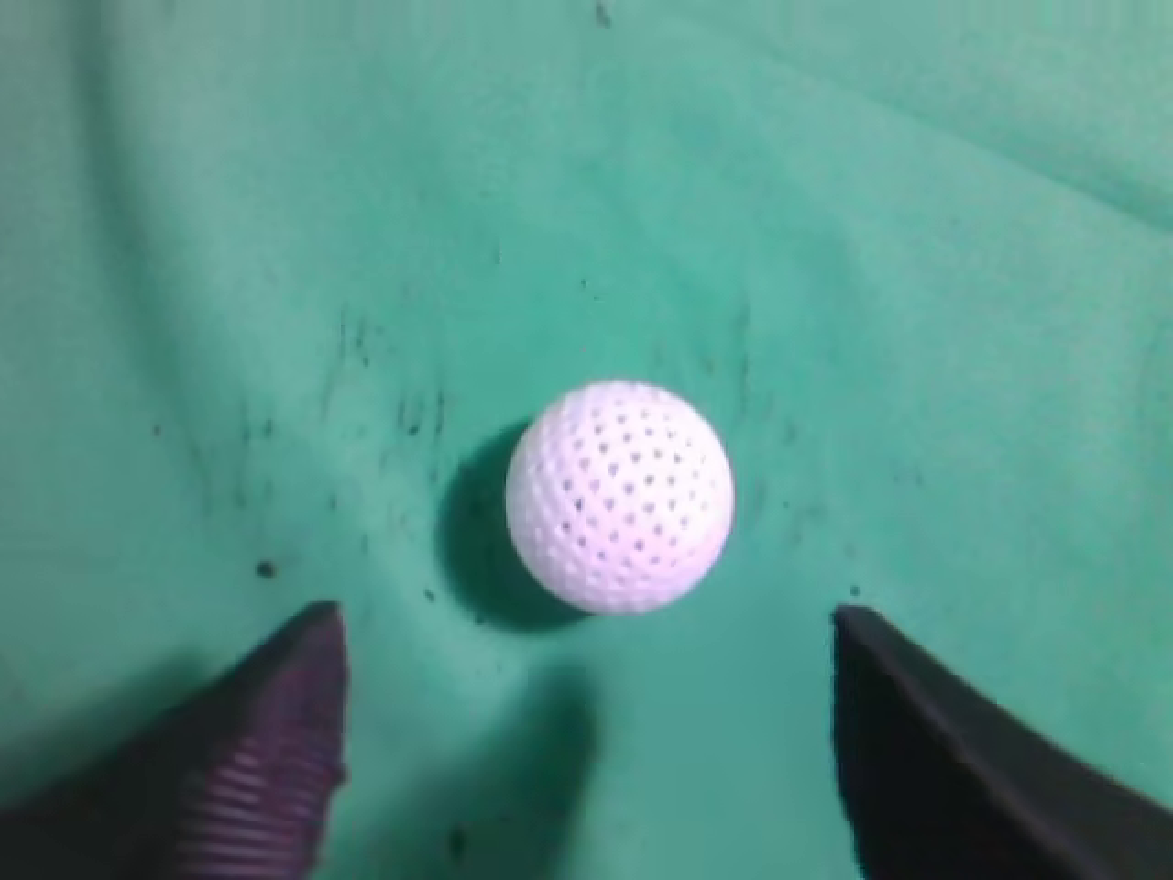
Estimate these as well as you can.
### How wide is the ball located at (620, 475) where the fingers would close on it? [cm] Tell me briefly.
Close to 4.1 centimeters.

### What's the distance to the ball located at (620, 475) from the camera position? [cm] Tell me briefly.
15.0 centimeters or so.

